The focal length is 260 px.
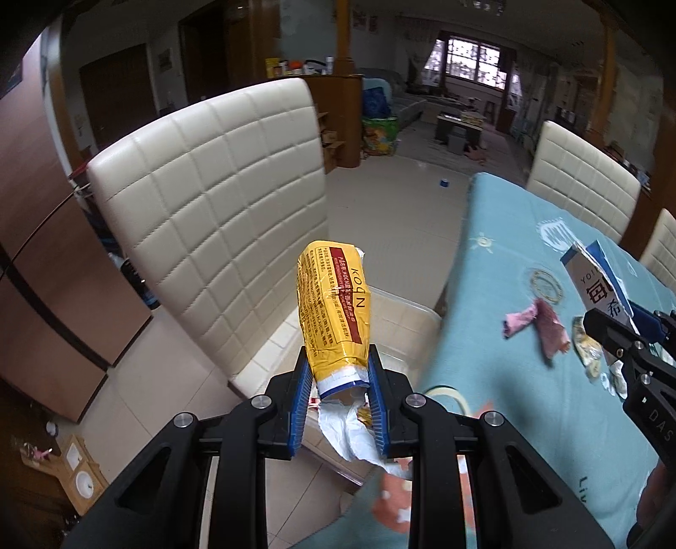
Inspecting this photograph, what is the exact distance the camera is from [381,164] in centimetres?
221.0

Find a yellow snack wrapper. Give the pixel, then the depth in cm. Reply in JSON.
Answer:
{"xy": [332, 304], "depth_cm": 11.0}

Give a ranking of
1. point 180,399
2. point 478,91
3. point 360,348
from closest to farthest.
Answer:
point 360,348 < point 180,399 < point 478,91

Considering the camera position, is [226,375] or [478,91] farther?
[478,91]

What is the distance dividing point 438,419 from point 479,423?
0.014 metres

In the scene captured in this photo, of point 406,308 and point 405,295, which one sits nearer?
point 406,308

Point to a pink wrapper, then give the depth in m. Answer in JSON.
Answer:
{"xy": [551, 329], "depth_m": 0.207}

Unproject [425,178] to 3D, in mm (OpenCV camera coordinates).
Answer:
(765, -948, 2047)

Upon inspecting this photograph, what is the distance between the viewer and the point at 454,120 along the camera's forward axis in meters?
2.394

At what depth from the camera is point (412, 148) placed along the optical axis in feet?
8.413

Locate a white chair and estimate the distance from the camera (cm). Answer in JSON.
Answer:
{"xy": [211, 211], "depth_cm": 32.2}

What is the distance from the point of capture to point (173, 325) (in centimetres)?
111.2

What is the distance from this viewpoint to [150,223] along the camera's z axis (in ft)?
0.782

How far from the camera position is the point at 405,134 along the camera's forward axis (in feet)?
9.532

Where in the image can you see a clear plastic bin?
(406, 334)

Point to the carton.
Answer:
[596,279]

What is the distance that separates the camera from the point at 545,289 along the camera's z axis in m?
0.281

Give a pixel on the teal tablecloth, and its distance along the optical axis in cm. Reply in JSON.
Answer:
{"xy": [486, 296], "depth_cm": 27.7}

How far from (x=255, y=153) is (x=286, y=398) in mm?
373

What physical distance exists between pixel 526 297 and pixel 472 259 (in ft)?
0.309

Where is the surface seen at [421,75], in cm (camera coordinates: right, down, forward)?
(174.7, -447.6, 391.5)

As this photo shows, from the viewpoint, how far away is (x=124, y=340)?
0.971 m

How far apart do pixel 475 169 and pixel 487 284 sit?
2.698 m
